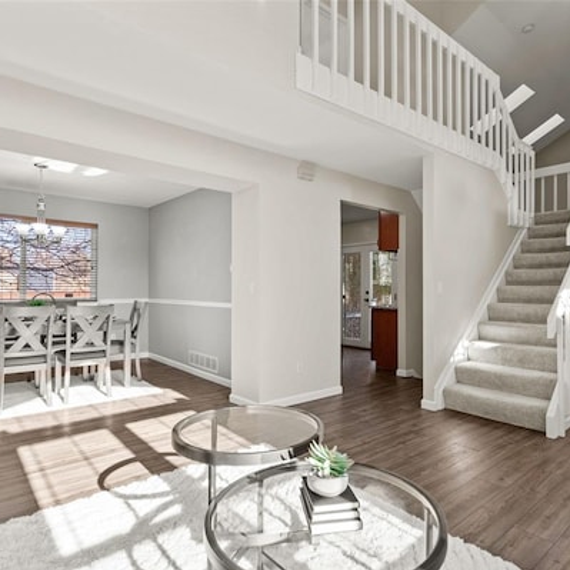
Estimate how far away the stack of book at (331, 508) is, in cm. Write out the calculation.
Opposite edges: (302, 507), (360, 507)
True span ~ 18.1 cm
Apparent span = 360 - 302 = 58 px
Focal length ~ 430 px
Distance from the camera = focal length * true span / apparent span = 430 * 18.1 / 58 = 134.2 cm
